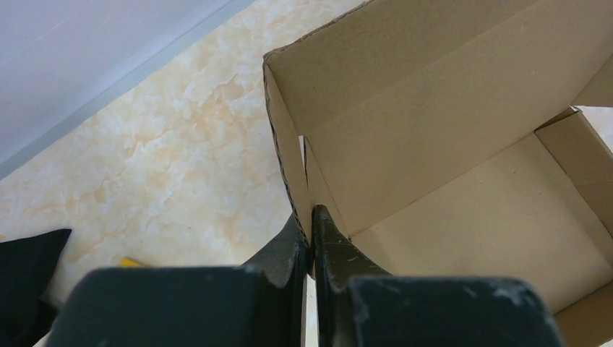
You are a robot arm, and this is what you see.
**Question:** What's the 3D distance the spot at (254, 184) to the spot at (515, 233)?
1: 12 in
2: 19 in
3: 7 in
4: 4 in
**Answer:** 1

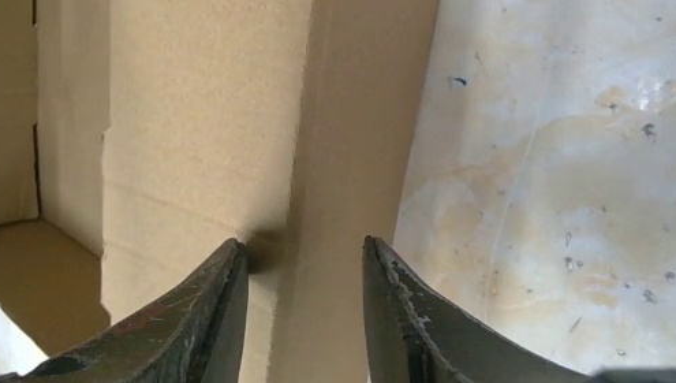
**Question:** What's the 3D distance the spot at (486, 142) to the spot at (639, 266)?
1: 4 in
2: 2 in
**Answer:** 2

